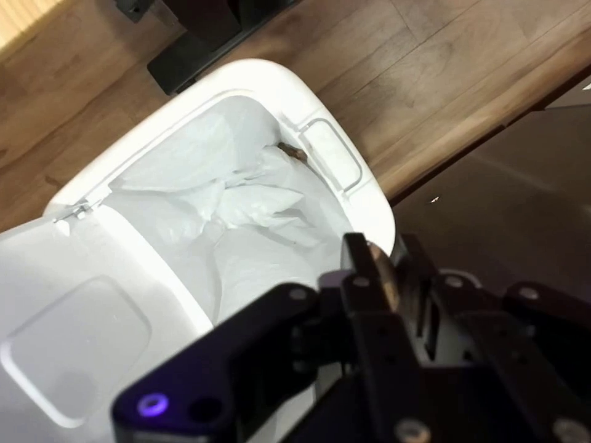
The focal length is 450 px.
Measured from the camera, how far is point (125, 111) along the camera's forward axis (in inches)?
42.95

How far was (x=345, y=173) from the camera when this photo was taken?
0.523m

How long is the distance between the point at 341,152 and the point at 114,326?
322mm

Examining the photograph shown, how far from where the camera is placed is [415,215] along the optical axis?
87.4 centimetres

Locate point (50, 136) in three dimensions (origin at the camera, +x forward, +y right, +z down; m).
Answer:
(1.107, -0.595, -0.205)

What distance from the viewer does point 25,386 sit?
0.387 meters

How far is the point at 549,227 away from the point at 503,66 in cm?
66.5

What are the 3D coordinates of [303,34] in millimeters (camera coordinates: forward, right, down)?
(1046, 19, -433)

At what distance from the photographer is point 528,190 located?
26.04 inches

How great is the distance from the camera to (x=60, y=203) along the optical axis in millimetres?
534

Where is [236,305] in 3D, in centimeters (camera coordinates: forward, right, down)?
(65.8, -8.6, 12.2)

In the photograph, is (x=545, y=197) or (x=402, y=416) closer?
(x=402, y=416)

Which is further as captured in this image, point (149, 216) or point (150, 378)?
point (149, 216)

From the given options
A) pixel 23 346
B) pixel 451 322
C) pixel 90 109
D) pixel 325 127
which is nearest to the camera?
pixel 451 322

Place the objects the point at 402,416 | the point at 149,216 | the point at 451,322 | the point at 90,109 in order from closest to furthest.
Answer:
the point at 402,416
the point at 451,322
the point at 149,216
the point at 90,109

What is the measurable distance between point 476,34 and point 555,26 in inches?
7.38

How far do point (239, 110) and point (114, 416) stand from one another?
1.845 feet

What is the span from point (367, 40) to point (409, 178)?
0.341 metres

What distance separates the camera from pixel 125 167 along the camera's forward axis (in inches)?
21.33

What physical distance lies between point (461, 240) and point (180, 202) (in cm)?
45.1

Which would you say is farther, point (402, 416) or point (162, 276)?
point (162, 276)

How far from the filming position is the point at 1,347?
0.389 m

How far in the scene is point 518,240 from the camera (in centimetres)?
56.9
